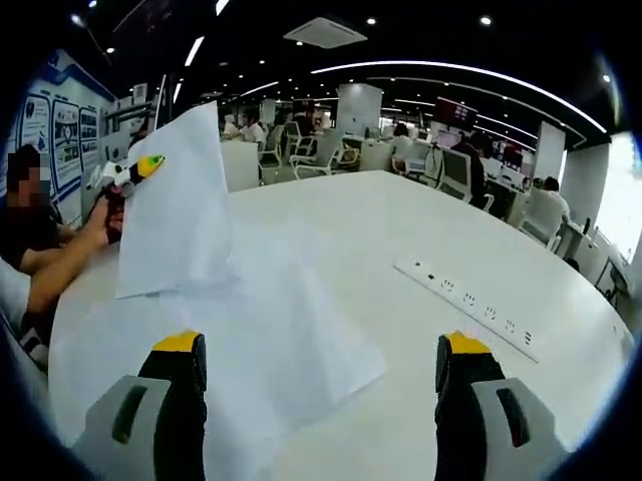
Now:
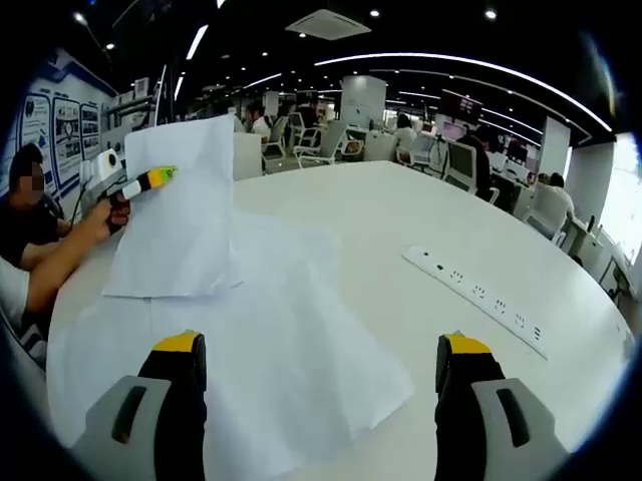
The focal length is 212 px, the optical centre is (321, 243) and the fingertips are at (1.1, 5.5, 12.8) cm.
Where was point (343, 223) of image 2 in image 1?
[338, 234]
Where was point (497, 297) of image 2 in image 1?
[487, 304]
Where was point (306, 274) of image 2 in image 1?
[297, 274]
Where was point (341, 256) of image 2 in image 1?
[335, 265]
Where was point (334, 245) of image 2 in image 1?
[326, 252]
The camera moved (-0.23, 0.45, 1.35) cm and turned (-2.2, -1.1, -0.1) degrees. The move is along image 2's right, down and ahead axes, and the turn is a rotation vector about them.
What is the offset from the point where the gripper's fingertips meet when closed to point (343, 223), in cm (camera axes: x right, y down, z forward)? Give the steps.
Same point in image 1: (338, 234)
Lens distortion: small
Without the rotation = (338, 234) rotated by (2.2, 1.1, 0.1) degrees = (342, 226)
Shift in y = 226 − 223 = 3 px, too small to triangulate
Estimated depth ≈ 36.5 cm
Right of the camera ≈ 3.9 cm
Down from the camera ≈ -3.3 cm
From the fingertips = (right, down, depth) − fingertips = (3.9, -3.3, 36.5) − (1.1, 5.5, 12.8) = (2.8, -8.8, 23.7) cm
If I closed now, would that point be between the fingertips? no
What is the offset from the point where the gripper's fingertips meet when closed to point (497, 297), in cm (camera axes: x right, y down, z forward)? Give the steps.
Same point in image 1: (487, 304)
Lens distortion: too large to triangulate
Estimated depth ≈ 22.2 cm
Right of the camera ≈ 25.7 cm
Down from the camera ≈ 7.9 cm
From the fingertips = (right, down, depth) − fingertips = (25.7, 7.9, 22.2) − (1.1, 5.5, 12.8) = (24.6, 2.4, 9.4) cm
If I closed now, would that point be between the fingertips? no
